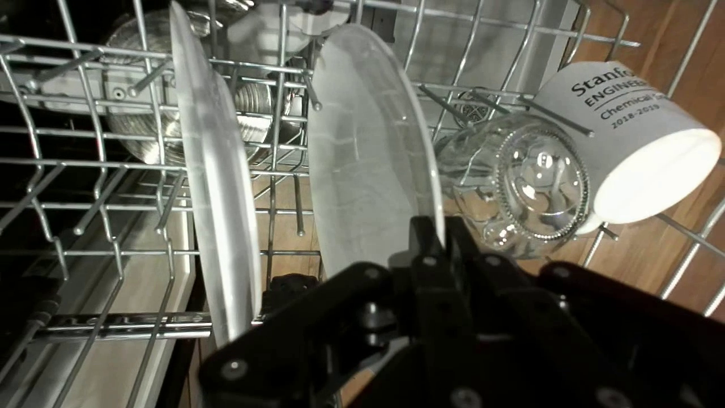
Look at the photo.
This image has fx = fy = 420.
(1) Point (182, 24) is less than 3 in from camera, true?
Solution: nope
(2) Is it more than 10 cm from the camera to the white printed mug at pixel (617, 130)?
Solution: yep
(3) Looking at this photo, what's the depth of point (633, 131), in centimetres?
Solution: About 25 cm.
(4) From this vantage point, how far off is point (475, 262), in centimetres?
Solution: Point (475, 262) sits about 13 cm away.
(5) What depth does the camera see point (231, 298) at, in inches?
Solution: Roughly 6 in from the viewpoint.
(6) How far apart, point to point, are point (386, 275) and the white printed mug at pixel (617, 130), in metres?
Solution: My estimate is 0.21 m.
